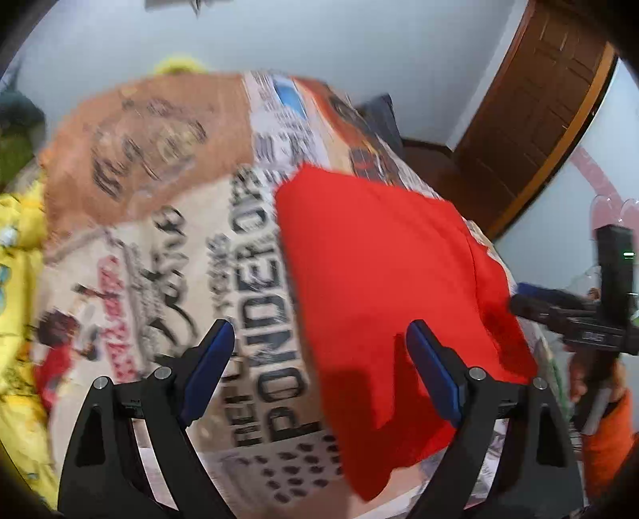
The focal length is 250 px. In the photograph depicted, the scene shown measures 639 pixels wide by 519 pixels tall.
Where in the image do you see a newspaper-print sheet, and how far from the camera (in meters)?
[248, 259], 0.225 meters

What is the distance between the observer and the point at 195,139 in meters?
0.365

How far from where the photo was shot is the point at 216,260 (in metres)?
0.233

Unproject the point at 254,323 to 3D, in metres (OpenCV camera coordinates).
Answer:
(-0.055, 0.055, 0.195)

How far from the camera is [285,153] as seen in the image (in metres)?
0.355

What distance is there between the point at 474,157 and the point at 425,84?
2.434 feet

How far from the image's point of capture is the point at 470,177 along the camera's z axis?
1710 millimetres

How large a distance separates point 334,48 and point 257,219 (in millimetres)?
1278

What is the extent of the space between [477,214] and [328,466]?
6.142 ft

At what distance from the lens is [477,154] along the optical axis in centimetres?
158.1

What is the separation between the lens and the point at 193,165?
33.0 centimetres

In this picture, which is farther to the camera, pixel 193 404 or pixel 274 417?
pixel 274 417

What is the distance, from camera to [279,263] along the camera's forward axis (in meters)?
0.226

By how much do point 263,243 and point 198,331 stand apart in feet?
0.346

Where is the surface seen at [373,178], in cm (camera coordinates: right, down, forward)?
(10.0, -14.8, 43.7)

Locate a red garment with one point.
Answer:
[380,279]

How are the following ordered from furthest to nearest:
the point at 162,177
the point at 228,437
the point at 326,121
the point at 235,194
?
the point at 326,121, the point at 162,177, the point at 235,194, the point at 228,437

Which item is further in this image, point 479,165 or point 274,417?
point 479,165

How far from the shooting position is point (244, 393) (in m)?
0.166

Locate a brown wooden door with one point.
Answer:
[535, 103]
